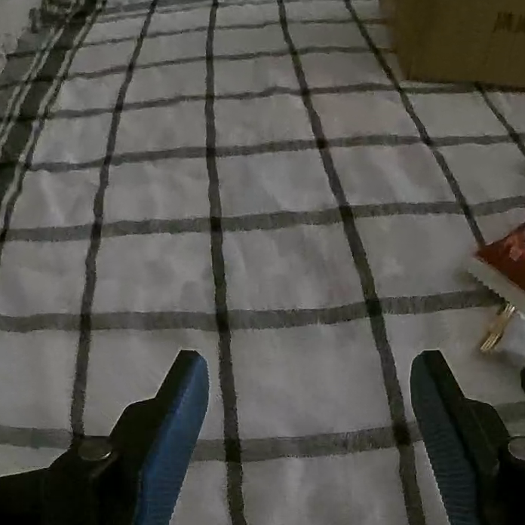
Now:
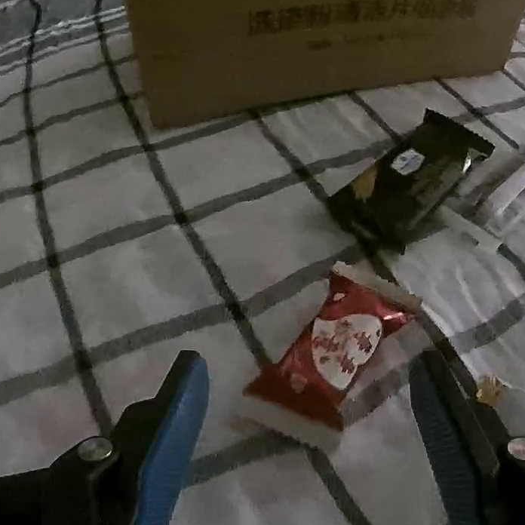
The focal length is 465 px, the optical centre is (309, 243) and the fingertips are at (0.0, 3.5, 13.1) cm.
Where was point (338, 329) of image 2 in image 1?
out of view
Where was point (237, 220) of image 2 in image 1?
[468, 154]
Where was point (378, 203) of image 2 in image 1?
out of view
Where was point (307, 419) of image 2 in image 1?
[512, 284]
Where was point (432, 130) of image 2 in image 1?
out of view
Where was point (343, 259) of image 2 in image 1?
out of view
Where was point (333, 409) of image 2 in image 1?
out of view
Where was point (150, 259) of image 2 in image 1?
[403, 161]
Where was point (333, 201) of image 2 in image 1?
out of view
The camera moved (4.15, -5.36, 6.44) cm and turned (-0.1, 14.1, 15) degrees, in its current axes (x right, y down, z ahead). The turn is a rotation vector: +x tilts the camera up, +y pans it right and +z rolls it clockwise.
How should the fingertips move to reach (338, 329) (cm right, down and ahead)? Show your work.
Match in image 1: out of view, so can't triangulate
Depth ≈ 14.3 cm
Right of the camera = (x - centre x) · depth / focal length = (338 - 309) · 14.3 / 465 = 0.9 cm
Down from the camera = (y - centre y) · depth / focal length = (329 - 243) · 14.3 / 465 = 2.6 cm
Offset = (right, down, depth) - fingertips = (0.9, 2.6, 14.3) - (0.0, 3.5, 13.1) = (0.9, -0.9, 1.2) cm
Would the fingertips close on that exact spot? maybe
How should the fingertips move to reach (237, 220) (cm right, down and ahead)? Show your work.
Match in image 1: (468, 154)
Lens distortion: too large to triangulate
Depth ≈ 19.3 cm
Right of the camera = (x - centre x) · depth / focal length = (237 - 309) · 19.3 / 465 = -3.0 cm
Down from the camera = (y - centre y) · depth / focal length = (220 - 243) · 19.3 / 465 = -1.0 cm
Offset = (right, down, depth) - fingertips = (-3.0, -1.0, 19.3) - (0.0, 3.5, 13.1) = (-3.0, -4.5, 6.2) cm
Would the fingertips close on that exact spot? no
